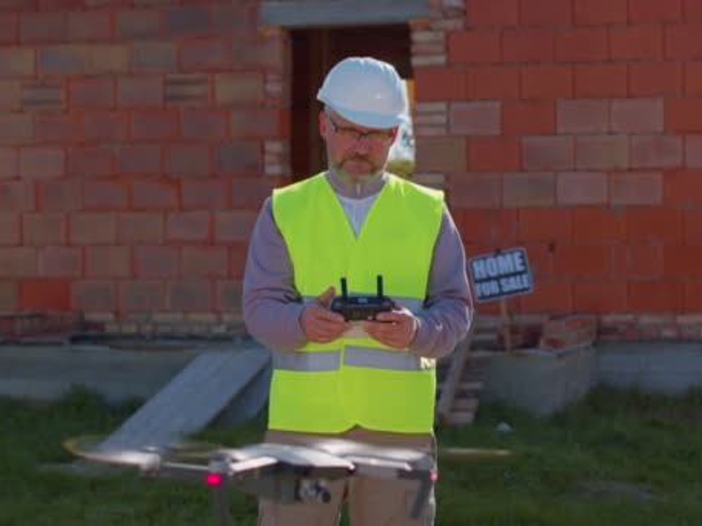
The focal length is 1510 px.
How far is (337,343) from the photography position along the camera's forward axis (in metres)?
4.08

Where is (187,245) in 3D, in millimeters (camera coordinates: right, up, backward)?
(-1240, 134, -11440)

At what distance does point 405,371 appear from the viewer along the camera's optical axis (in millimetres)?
4092

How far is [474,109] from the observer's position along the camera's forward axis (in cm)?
1100

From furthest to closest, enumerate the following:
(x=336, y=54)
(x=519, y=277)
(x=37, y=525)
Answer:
(x=336, y=54) → (x=519, y=277) → (x=37, y=525)

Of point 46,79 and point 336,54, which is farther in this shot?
point 336,54

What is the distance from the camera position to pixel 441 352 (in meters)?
4.06

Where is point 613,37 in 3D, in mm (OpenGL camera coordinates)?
(1894, 1628, -10856)

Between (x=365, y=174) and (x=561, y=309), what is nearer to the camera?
(x=365, y=174)

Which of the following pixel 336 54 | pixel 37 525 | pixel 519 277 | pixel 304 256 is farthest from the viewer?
pixel 336 54

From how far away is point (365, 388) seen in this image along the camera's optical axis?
4062mm

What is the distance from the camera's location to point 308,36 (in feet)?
47.8

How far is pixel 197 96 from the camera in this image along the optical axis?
1143 centimetres

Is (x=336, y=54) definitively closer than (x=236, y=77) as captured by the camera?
No

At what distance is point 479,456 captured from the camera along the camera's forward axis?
3.66 meters

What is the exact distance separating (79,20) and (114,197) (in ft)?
4.59

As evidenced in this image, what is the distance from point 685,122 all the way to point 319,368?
729cm

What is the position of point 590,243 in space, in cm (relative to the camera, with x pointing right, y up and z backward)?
(173, 14, -1088)

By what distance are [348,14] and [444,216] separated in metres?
7.26

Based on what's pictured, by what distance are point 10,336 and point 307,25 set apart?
3234 mm

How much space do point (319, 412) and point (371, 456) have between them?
517 mm

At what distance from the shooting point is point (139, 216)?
37.8ft

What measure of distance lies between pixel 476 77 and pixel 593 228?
1390mm
